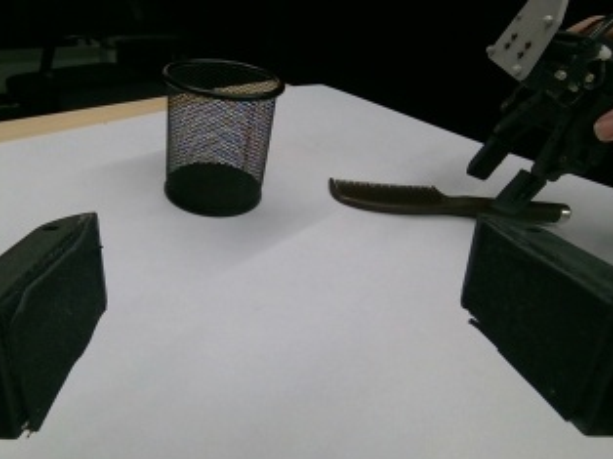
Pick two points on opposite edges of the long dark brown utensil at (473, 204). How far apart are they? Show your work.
Real size ~ 23.2 cm
Opposite edges: (331, 193), (571, 212)
Apparent size = sqrt((571 - 331)**2 + (212 - 193)**2) = 241 px
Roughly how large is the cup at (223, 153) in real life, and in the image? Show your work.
Real size ~ 12.8 cm
Opposite edges: (223, 61), (223, 215)
Apparent size = 215 - 61 = 154 px
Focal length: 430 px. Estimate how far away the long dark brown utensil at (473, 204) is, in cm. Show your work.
Distance from the camera = focal length * real size / apparent size = 430 * 23.2 / 241 = 41.4 cm
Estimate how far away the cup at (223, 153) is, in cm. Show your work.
Distance from the camera = focal length * real size / apparent size = 430 * 12.8 / 154 = 35.7 cm
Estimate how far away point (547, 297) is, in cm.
7.6
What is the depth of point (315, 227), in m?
0.35
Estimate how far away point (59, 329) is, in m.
0.08
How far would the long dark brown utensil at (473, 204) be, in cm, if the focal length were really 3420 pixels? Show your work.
Distance from the camera = focal length * real size / apparent size = 3420 * 23.2 / 241 = 329.2 cm
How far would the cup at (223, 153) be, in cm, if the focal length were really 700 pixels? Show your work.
Distance from the camera = focal length * real size / apparent size = 700 * 12.8 / 154 = 58.2 cm
